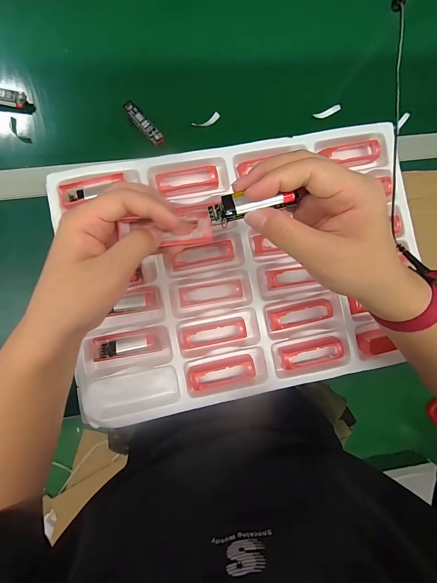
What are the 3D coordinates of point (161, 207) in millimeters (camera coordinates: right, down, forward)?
(-44, -64, 218)

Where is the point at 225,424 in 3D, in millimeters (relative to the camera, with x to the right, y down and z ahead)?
(9, 177, 391)

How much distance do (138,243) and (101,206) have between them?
0.122ft

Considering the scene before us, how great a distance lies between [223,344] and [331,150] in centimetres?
29.1

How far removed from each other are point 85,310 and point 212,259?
188mm

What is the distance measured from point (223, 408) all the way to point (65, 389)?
212 mm

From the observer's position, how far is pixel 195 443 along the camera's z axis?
37.4cm

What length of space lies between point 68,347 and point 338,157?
385 millimetres

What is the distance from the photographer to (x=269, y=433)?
37.4cm

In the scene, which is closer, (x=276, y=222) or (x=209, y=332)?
(x=276, y=222)

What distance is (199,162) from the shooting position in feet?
1.199

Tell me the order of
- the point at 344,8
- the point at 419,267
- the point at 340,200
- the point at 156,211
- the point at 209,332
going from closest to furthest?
1. the point at 340,200
2. the point at 156,211
3. the point at 419,267
4. the point at 209,332
5. the point at 344,8

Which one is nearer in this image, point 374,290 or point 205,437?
point 374,290

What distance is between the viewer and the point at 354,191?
183 millimetres

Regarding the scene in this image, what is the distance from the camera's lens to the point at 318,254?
20.1cm

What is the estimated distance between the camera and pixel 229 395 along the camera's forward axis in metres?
0.363

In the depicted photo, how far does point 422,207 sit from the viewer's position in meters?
0.461

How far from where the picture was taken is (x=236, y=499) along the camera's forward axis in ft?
1.117

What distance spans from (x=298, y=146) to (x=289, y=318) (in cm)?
23.1

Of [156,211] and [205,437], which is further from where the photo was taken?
[205,437]

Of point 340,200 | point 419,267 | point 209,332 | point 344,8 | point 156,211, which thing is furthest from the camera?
point 344,8

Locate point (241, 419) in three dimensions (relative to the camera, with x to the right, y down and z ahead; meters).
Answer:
(0.030, 0.171, 0.395)

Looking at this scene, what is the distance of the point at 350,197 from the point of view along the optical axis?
18.4cm
